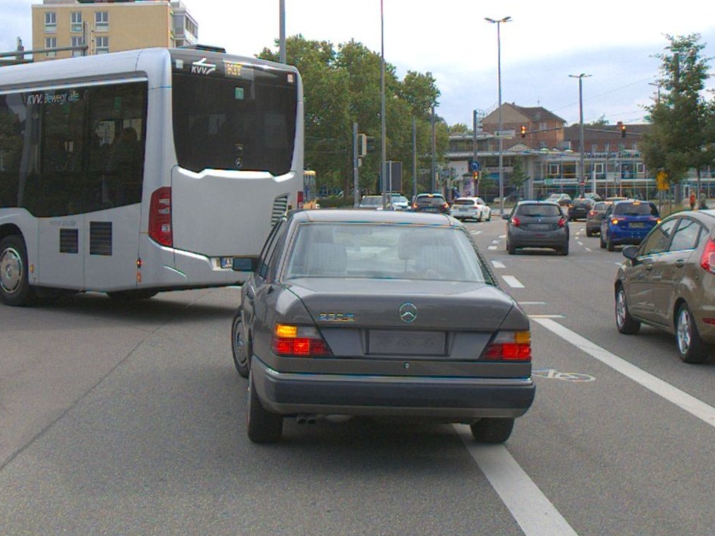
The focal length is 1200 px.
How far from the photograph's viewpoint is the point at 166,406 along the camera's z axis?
8905mm

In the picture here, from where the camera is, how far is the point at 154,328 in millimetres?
13967

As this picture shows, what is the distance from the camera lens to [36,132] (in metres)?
17.3

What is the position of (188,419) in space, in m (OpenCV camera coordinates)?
(-1.17, 1.00, 8.33)

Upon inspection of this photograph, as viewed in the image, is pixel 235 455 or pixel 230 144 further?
pixel 230 144

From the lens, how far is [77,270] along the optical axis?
1521cm

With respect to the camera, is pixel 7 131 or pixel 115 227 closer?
pixel 115 227

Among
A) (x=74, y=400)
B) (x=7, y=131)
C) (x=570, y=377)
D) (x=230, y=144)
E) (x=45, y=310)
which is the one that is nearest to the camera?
(x=74, y=400)

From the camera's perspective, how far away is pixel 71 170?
15993 mm

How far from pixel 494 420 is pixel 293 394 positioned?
5.43ft

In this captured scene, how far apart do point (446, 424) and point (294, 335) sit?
3.28ft

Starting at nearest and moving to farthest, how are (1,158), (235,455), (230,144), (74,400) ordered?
(235,455), (74,400), (230,144), (1,158)

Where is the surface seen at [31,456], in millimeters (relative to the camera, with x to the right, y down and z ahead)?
(-1921, 1060, 7067)

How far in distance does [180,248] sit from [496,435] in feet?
24.0

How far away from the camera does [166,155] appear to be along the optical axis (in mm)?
13974

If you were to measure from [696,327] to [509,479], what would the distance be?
5.53 m

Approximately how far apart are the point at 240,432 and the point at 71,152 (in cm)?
894

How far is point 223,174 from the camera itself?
14.5 m

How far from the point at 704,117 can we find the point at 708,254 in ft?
101

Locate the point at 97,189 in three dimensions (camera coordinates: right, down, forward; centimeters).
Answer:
(-328, -94, 1502)

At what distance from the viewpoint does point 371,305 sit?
258 inches

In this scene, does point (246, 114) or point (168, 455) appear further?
point (246, 114)

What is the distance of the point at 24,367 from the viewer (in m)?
10.6
